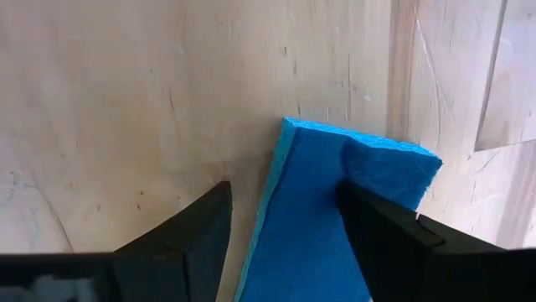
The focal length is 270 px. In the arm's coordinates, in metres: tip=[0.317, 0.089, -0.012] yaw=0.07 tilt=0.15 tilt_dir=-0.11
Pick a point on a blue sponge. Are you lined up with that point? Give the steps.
Blue sponge: pixel (335, 219)
Where the gripper would land: (292, 195)
Error right in the image ~ 0.016 m
Error up in the image ~ -0.009 m
Image right, in the arm's axes = (cos(yaw), sin(yaw)) = (cos(0.07), sin(0.07)) = (0.998, 0.070)
Image up, in the arm's axes = (-sin(yaw), cos(yaw)) = (-0.070, 0.998)
Move = error right * image right + error up * image up = 0.016 * (0.998, 0.070) + (-0.009) * (-0.070, 0.998) = (0.017, -0.008) m
Target = tip + move = (0.317, 0.089) + (0.017, -0.008) = (0.334, 0.081) m
Length of the move = sqrt(0.017**2 + (-0.008)**2) = 0.019 m
Lined up (within 0.02 m)? 0.019 < 0.02, so yes
